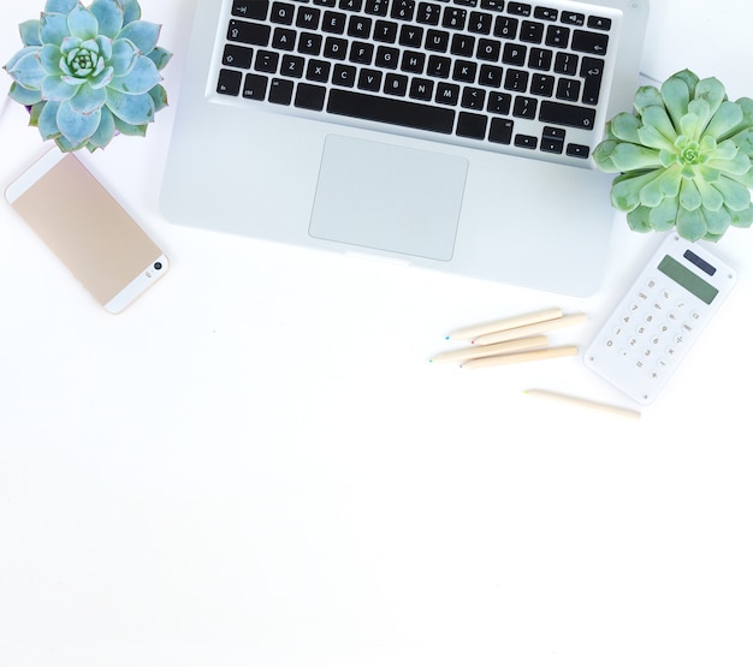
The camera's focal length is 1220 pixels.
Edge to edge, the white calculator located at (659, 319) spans 0.06 metres.
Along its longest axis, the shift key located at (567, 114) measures 0.04 metres.
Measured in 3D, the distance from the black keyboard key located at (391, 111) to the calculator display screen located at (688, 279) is 0.25 metres.
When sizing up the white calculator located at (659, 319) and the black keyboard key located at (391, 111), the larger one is the white calculator.
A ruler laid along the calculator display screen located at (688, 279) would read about 0.05 metres.
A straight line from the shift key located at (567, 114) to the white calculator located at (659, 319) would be 0.17 metres long.
